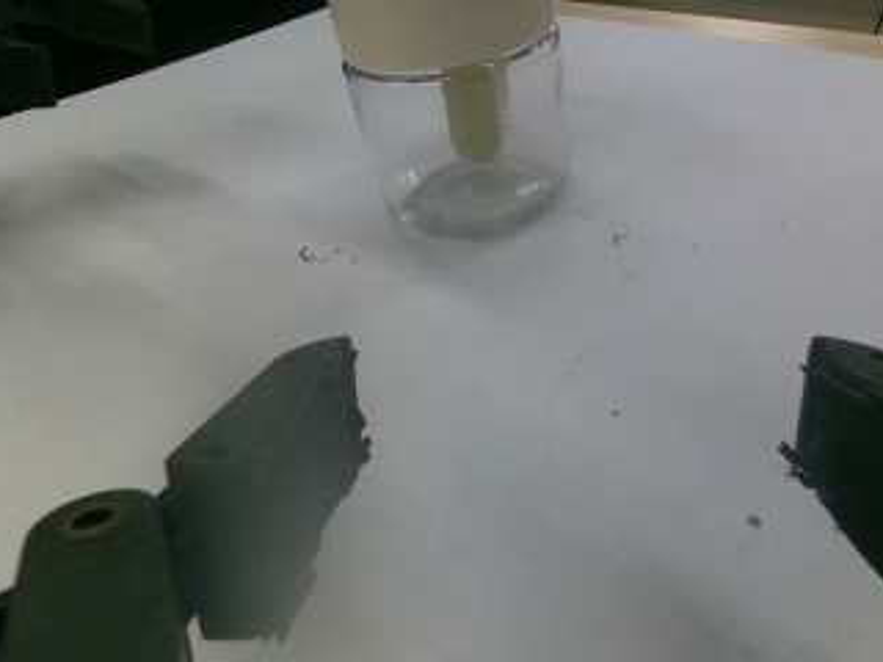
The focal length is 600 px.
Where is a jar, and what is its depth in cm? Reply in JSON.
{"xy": [451, 62], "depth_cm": 19.9}
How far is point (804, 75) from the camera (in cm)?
32.9
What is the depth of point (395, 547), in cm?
15.1
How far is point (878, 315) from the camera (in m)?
0.19
